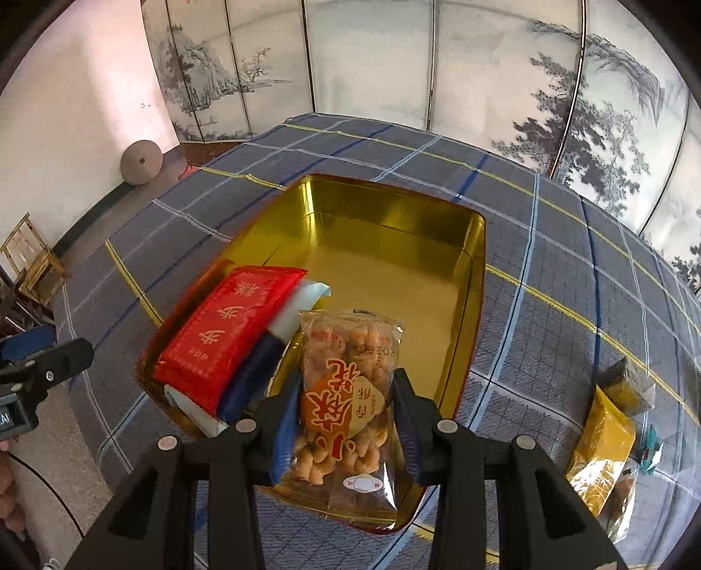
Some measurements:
What's the difference between how far the surface at (182, 123) is and how far the surface at (146, 339) is from the camera? A rough figure will do.
Answer: The surface at (182, 123) is 1191 mm farther back.
Depth comparison between the surface at (306, 478) and the surface at (260, 498): which is farther?
Answer: The more distant is the surface at (260, 498).
What depth would a depth sensor at the camera report for the surface at (539, 211)? A rough figure will do.
Answer: The surface at (539, 211) sits about 288 mm away.
How far away from the viewer does the surface at (354, 250) sit? A rough figure will do.
Answer: 242 mm or so.
Tell me the distance from the camera to the surface at (376, 227). A rough figure will do.
Answer: Looks like 258 mm.
